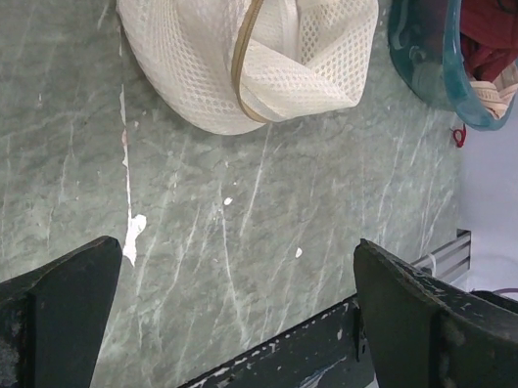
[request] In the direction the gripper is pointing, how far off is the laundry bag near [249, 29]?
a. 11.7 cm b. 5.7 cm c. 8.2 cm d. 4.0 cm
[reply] a.
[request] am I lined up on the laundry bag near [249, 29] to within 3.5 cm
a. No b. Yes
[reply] b.
